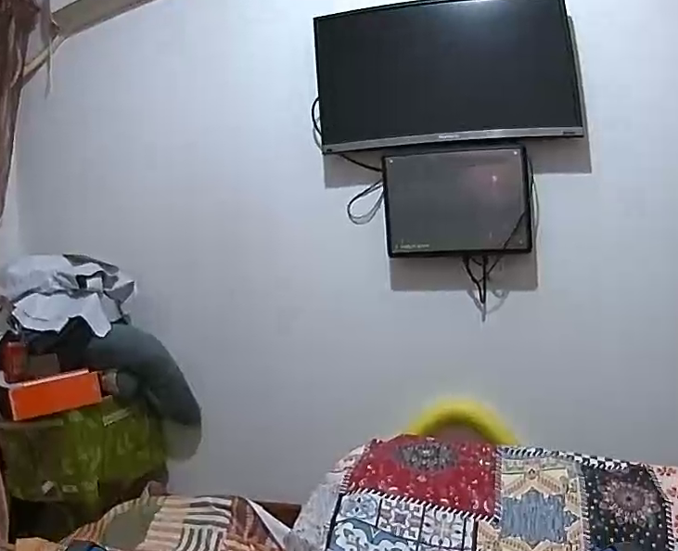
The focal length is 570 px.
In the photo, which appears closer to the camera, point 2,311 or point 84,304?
point 84,304

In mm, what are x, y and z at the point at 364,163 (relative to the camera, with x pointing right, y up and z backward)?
(72, 333, -1680)

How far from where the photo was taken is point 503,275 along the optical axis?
1.562 meters

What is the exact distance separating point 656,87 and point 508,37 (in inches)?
17.28

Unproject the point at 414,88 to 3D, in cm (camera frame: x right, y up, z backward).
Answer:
(20.6, 53.3, -155.3)

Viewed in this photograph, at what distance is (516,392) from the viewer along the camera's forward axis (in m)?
1.569

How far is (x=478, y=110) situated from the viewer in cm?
150.0

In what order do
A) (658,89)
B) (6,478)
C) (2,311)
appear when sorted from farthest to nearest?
(2,311) > (6,478) > (658,89)

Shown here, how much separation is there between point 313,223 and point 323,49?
1.756 ft

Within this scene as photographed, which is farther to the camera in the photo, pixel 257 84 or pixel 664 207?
pixel 257 84

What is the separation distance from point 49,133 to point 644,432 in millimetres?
2378

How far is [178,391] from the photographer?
1.776 m

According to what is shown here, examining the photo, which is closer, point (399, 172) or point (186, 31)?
point (399, 172)

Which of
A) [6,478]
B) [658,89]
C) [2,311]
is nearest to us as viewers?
[658,89]

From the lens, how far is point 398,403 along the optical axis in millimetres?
1680

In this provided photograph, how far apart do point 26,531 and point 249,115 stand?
1591mm

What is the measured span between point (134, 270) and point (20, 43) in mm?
1205

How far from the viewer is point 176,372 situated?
1.767m

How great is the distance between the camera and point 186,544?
107.9cm

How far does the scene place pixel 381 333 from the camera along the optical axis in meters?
1.684

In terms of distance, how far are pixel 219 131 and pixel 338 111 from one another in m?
0.429

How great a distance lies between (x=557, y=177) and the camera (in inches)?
59.09

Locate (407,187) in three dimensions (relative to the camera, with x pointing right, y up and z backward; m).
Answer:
(0.186, 0.244, -1.563)
